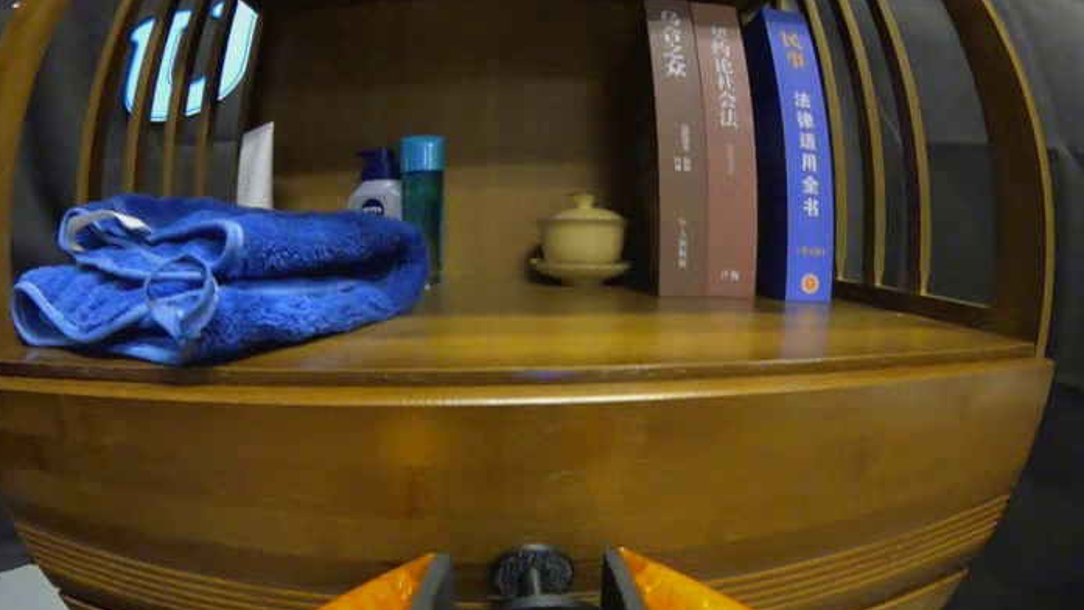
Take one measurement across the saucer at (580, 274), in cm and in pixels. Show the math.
Real size ≈ 6.9 cm
Opposite edges: (535, 270), (619, 273)
Size in the image = √((619 − 535)² + (273 − 270)²) = 84 px
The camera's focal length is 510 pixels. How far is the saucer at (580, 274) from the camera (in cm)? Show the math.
Distance = focal length × real size / size in the image = 510 × 6.9 / 84 = 41.9 cm
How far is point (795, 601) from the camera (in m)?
0.169
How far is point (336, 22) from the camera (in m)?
0.417
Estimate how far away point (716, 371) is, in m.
0.163
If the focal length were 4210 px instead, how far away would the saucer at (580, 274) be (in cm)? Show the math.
Distance = focal length × real size / size in the image = 4210 × 6.9 / 84 = 345.8 cm
